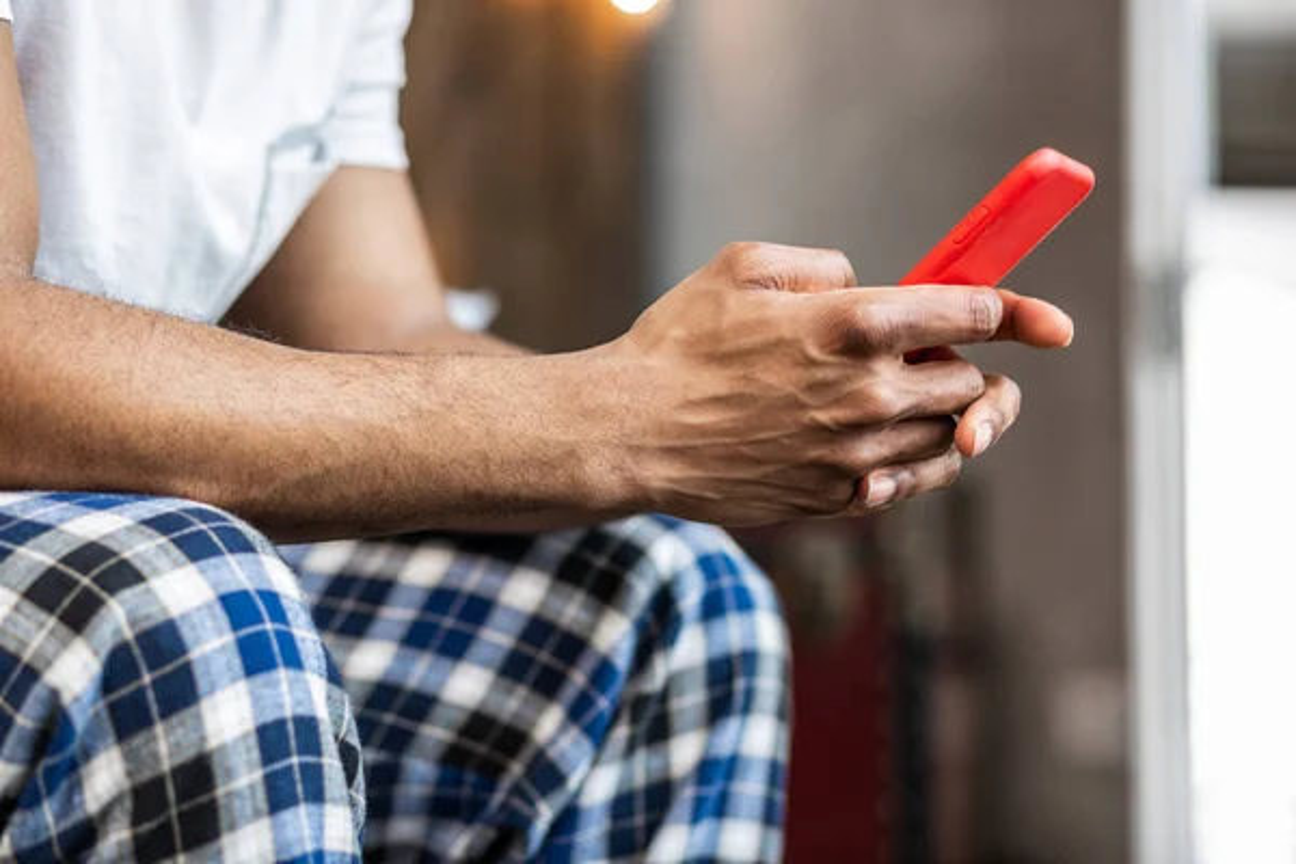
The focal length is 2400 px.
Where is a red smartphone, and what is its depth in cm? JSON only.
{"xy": [1007, 223], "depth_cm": 89.9}
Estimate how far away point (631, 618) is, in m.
1.042
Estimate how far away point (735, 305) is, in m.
0.924
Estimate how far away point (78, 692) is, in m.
0.781
